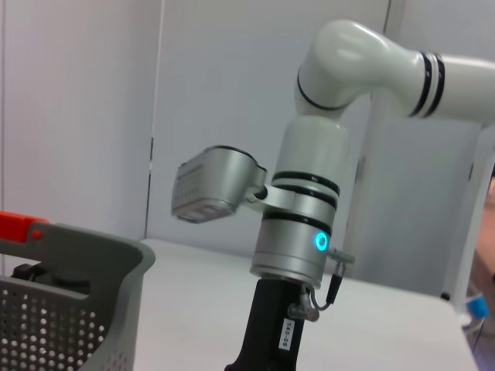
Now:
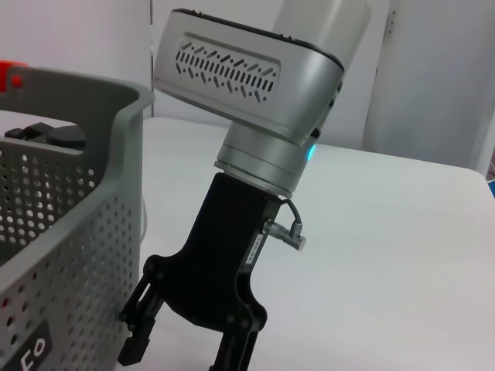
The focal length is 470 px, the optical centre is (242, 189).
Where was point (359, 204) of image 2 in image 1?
[336, 335]
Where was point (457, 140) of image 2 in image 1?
[428, 270]
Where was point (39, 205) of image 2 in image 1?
[42, 341]
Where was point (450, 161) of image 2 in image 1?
[423, 290]
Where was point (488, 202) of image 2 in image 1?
[456, 335]
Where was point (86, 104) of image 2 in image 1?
[95, 257]
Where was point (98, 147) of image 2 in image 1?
[101, 293]
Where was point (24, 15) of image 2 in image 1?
[43, 161]
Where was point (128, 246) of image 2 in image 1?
out of view
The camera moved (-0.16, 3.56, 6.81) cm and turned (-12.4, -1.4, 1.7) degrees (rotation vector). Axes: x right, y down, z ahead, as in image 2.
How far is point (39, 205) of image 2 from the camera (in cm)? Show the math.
Same point in image 1: (42, 341)
Lens distortion: small
With the camera's turn undone = (42, 341) rotated by (12.4, 1.4, -1.7) degrees = (67, 239)
Parallax in y = 239 - 205 = 34 px
Pixels from centre = 239 - 189 = 50 px
Depth = (focal length * move down - pixels from centre * move ahead) / parallax = (470 * 3.56 - 50 * 6.81) / 34 = (1673.2 - 340.5) / 34 = 1332.7 / 34 = 39.2 cm
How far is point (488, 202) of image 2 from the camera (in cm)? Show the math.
Same point in image 1: (456, 335)
Lens distortion: small
With the camera's turn undone = (456, 335) rotated by (12.4, 1.4, -1.7) degrees = (464, 224)
Parallax in x = 464 - 488 = -24 px
Pixels from centre = 464 - 242 = 222 px
Depth = (focal length * move right - pixels from centre * move ahead) / parallax = (470 * (-0.16) - 222 * 6.81) / (-24) = (-75.2 - 1511.82) / (-24) = -1587.02 / (-24) = 66.1 cm
